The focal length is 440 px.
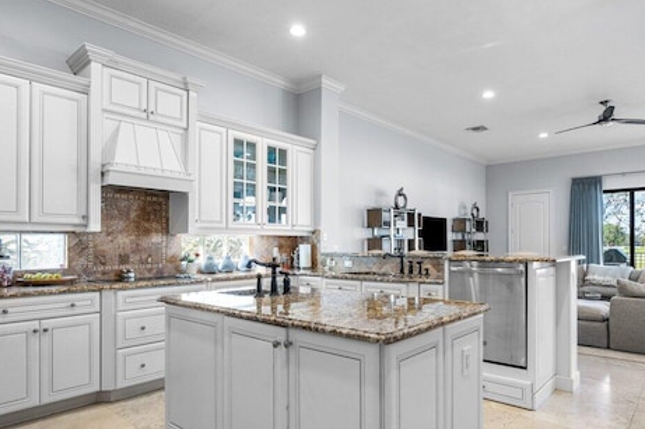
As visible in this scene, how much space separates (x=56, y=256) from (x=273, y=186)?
7.20 feet

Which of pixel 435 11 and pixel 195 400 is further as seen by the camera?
pixel 435 11

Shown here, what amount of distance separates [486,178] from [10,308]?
9375 mm

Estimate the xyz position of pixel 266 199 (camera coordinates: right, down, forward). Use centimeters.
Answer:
(-61, -16, 485)

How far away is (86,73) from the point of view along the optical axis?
11.7 ft

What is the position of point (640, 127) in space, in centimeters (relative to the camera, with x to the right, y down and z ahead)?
(518, -140, 713)

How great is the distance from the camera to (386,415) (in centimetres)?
151

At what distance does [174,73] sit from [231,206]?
1.32 meters

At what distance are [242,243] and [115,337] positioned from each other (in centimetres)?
192

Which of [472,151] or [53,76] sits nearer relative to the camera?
[53,76]

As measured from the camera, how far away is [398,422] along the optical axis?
1.55 meters

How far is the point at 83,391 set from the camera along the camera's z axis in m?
3.18

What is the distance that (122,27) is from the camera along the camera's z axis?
4.04 m

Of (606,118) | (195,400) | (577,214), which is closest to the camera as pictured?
(195,400)

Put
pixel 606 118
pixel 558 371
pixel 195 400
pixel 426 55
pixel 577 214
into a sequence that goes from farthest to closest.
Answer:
pixel 577 214 → pixel 606 118 → pixel 426 55 → pixel 558 371 → pixel 195 400

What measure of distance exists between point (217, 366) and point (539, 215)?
28.6 feet

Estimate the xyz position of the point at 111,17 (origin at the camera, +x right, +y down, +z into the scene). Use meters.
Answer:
(-1.80, -1.68, 3.94)

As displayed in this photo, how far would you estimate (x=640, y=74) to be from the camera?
5044 mm

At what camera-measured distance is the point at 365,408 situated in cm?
154

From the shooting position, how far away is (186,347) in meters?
2.36

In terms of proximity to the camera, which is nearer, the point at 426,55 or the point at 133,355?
the point at 133,355

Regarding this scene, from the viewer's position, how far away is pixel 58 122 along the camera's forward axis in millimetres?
3364

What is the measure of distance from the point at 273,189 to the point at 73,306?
93.3 inches
